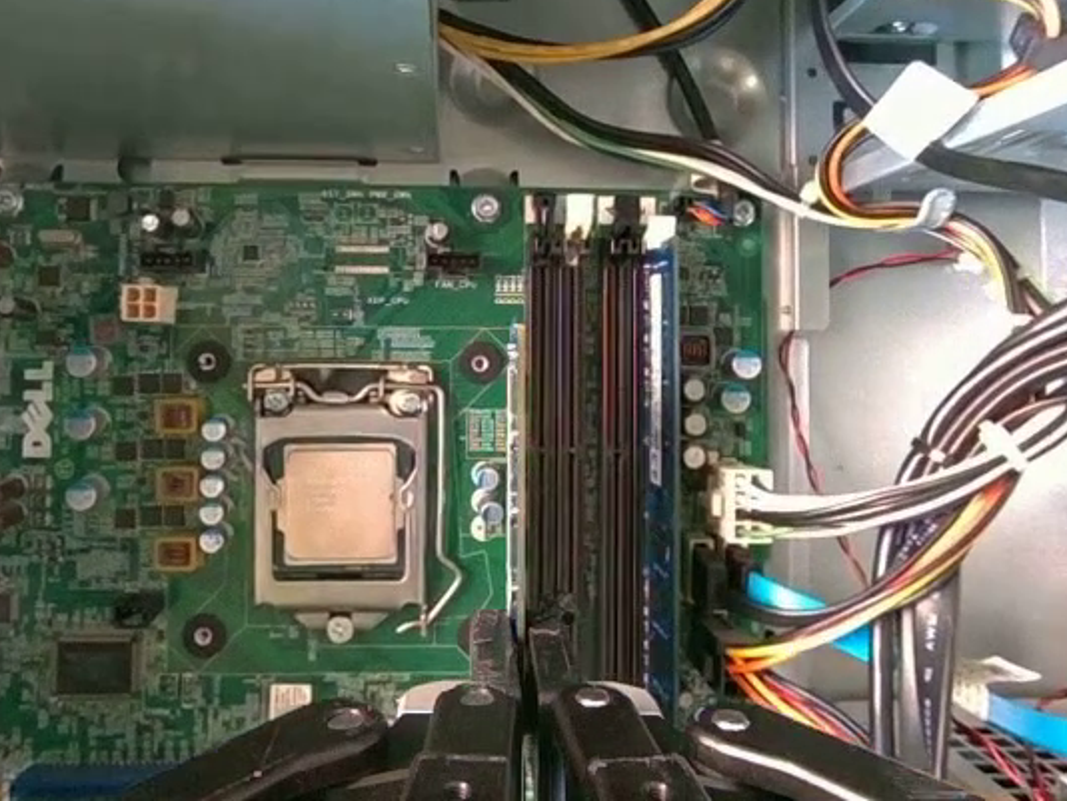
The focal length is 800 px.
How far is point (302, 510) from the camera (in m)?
0.21
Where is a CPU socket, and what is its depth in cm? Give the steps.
Location: (342, 430)
Edge pixels: (346, 364), (351, 617)
Apparent span = sqrt((351 - 346)^2 + (617 - 364)^2) = 253 px
Real span ≈ 6.9 cm
Distance = focal length * real span / apparent span = 800 * 6.9 / 253 = 21.8 cm
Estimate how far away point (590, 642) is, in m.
0.21
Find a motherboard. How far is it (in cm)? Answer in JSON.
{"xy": [244, 436], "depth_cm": 21.7}
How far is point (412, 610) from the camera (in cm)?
21.8
